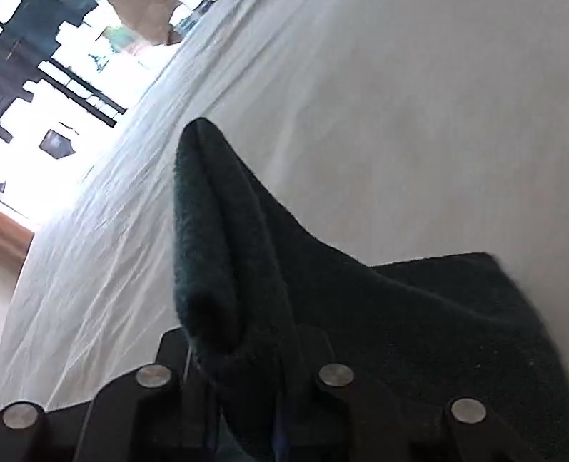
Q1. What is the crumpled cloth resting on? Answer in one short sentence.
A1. The cloth is on a large, pale, smooth surface.

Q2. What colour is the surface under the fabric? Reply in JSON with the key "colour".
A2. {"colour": "light grey"}

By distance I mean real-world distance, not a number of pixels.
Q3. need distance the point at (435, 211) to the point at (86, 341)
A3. Approximately 50.7 centimetres

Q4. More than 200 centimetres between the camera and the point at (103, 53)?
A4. Yes

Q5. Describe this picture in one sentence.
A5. A dark cloth stands bunched up to a point on a pale surface, with black gripper parts along the bottom edge and a bright area at the top left.

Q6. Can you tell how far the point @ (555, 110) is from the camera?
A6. Approximately 23.8 centimetres

